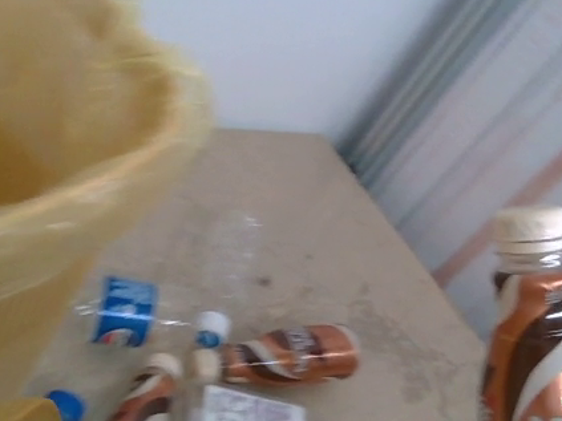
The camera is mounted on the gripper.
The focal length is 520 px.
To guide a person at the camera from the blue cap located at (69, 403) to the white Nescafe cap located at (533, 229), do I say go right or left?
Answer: Right
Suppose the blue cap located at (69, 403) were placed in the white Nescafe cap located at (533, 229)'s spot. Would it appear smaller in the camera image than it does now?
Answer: No
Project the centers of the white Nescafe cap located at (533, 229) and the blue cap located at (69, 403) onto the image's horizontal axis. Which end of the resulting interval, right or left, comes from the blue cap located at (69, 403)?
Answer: Left
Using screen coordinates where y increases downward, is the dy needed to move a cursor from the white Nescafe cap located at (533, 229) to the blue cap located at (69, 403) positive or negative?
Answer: Positive
